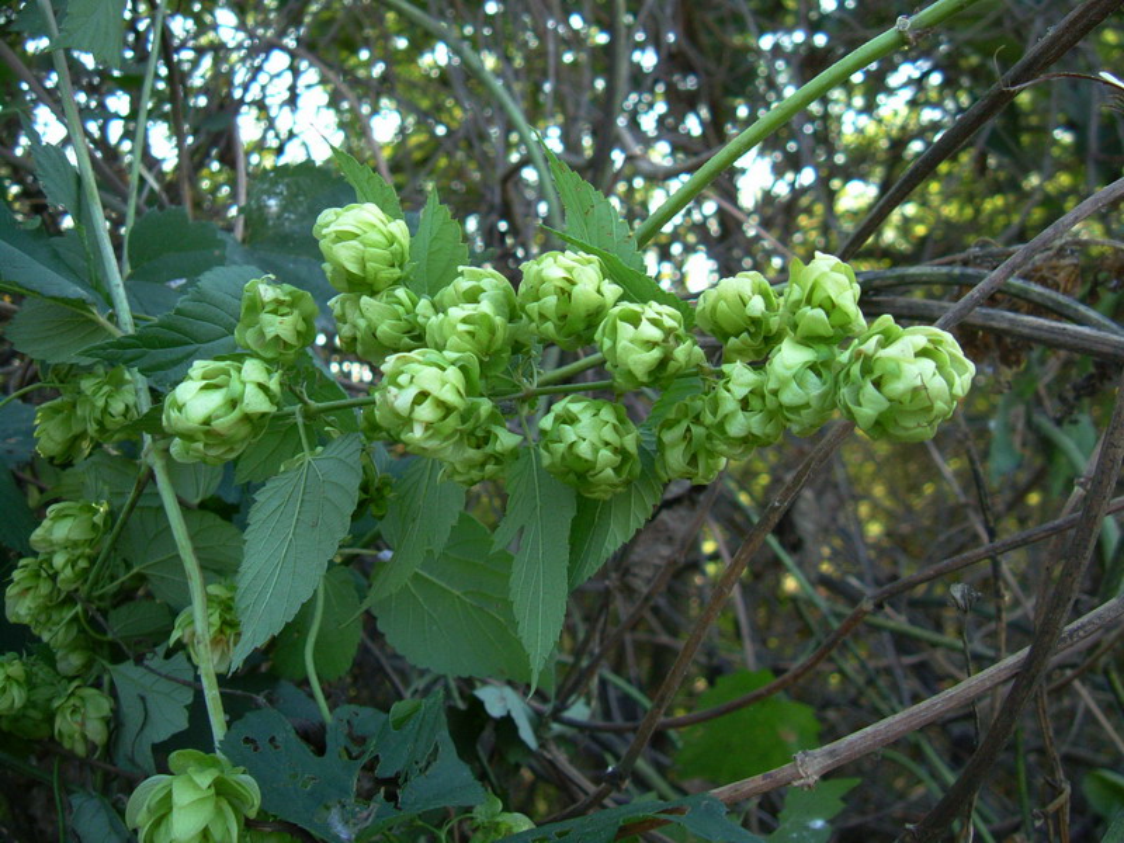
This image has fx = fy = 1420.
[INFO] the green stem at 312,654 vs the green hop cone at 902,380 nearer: the green hop cone
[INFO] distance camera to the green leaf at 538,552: 306 mm
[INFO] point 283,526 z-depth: 309 mm
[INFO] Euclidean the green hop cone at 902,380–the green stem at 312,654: 188 mm
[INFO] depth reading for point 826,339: 289 mm
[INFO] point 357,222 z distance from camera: 312 mm
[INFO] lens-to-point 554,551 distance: 305 mm
